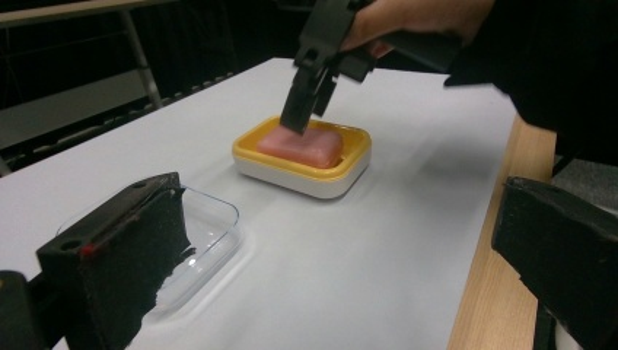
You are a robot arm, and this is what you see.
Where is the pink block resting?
The pink block is in the yellow and white dish.

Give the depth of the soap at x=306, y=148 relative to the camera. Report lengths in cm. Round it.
30

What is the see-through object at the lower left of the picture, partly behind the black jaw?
A clear plastic container

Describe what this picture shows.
A hand-held black gripper reaches toward a pink block in a yellow and white dish on a white table, with a clear plastic container nearby.

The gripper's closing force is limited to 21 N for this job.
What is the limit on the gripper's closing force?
The gripper's closing force is limited to 21 N.

